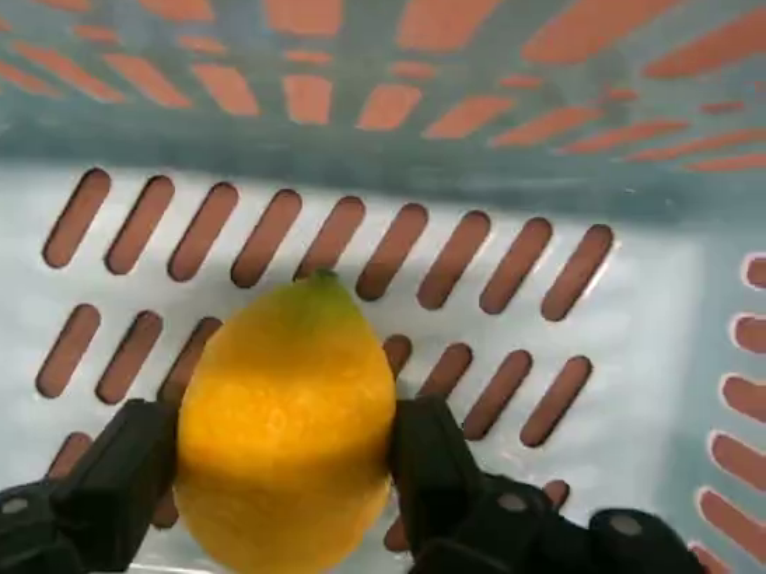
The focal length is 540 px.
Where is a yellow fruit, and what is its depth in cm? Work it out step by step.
Pixel: (284, 441)
Endpoints: (178, 418), (391, 428)
Size in the image = √((391 - 178)² + (428 - 418)²) = 213 px
Physical size ≈ 4.9 cm
Depth = focal length · physical size / size in the image = 540 · 4.9 / 213 = 12.4 cm
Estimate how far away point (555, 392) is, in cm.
19.3
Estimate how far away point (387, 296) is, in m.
0.190
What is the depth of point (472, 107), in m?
0.122
